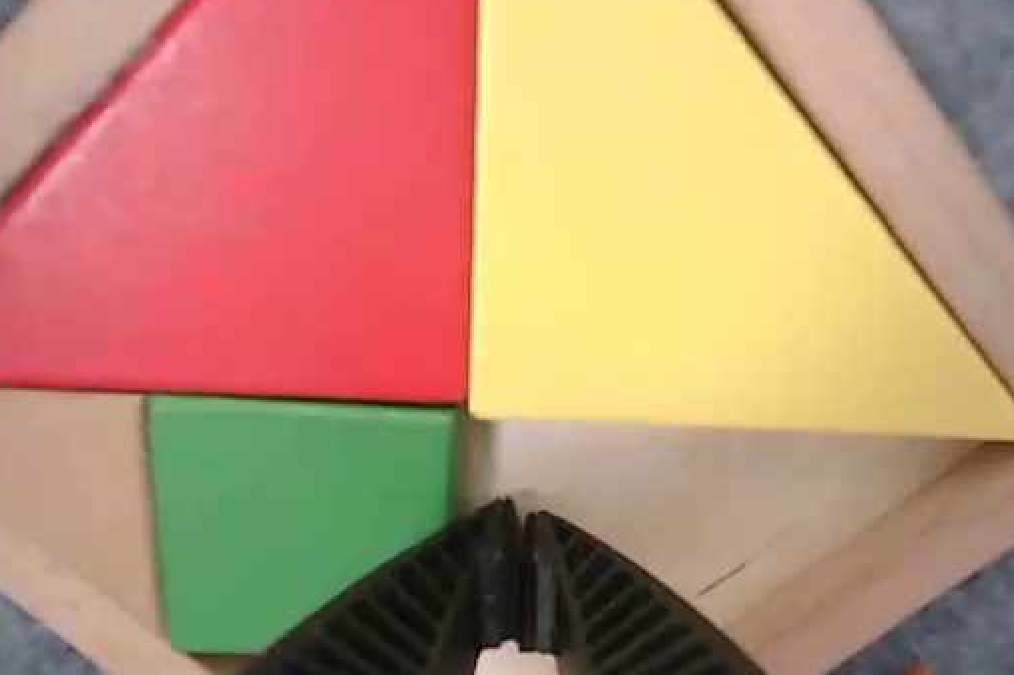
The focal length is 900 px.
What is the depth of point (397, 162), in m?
0.097
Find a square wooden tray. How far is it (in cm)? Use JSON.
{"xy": [933, 210], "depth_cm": 10.1}
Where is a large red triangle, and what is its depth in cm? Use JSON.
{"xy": [277, 188], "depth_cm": 9.8}
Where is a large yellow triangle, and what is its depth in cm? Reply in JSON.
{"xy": [674, 210], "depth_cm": 10.0}
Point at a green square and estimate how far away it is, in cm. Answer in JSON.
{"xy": [293, 518], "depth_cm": 11.1}
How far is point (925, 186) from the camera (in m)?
0.100
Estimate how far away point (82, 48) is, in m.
0.093
